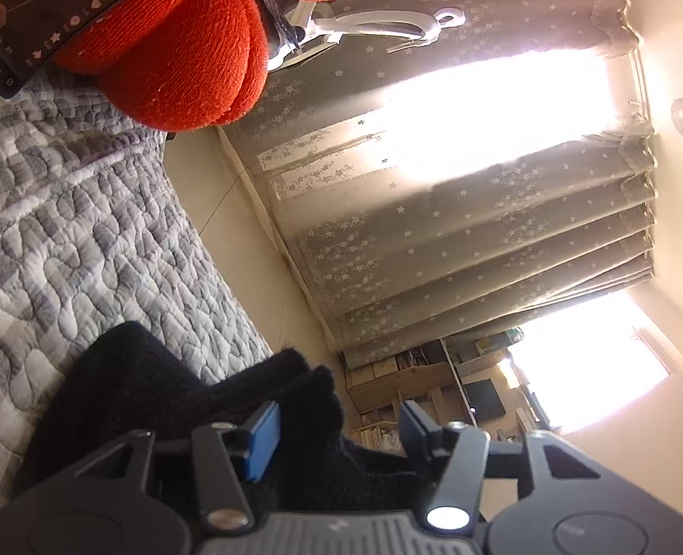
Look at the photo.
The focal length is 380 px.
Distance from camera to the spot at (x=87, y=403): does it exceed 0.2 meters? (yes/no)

No

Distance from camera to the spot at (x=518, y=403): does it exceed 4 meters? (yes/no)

No

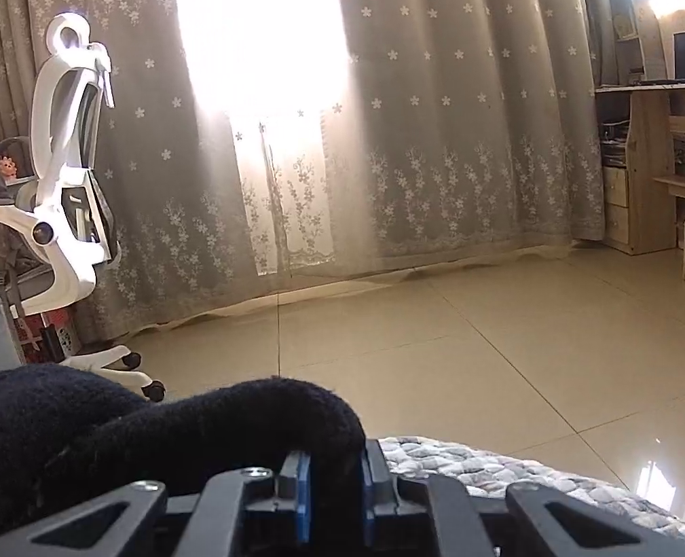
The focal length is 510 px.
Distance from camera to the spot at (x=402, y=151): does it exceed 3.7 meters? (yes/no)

No

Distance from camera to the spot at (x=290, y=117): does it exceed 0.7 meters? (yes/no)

Yes

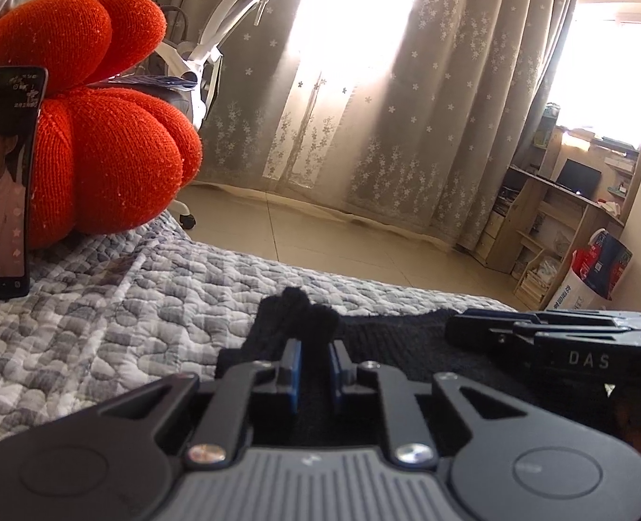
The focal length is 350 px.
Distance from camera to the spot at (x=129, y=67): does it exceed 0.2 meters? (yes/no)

Yes

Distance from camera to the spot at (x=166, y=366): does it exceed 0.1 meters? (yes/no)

Yes

